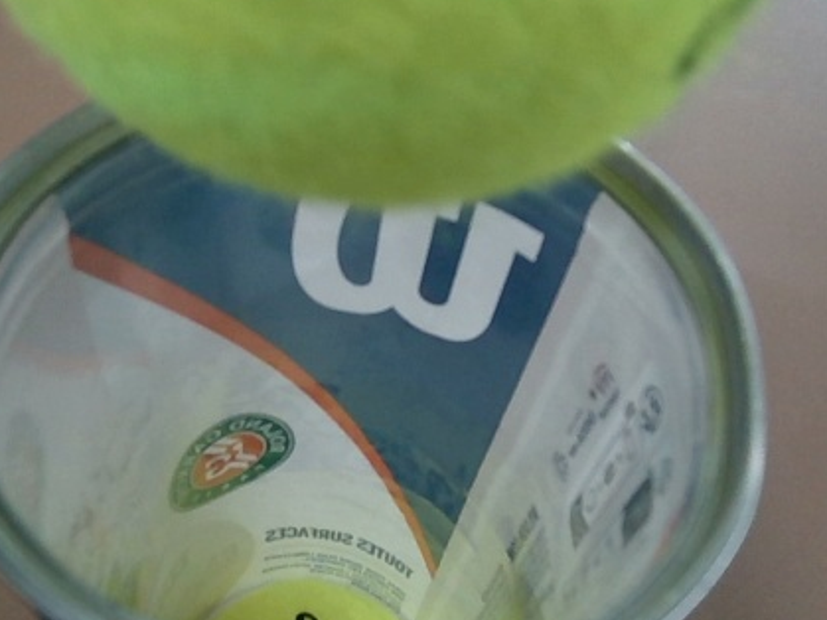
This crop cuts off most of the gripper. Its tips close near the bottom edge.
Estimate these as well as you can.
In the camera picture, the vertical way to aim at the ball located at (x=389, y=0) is up.
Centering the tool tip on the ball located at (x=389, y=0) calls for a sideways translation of 0.01 meters right.
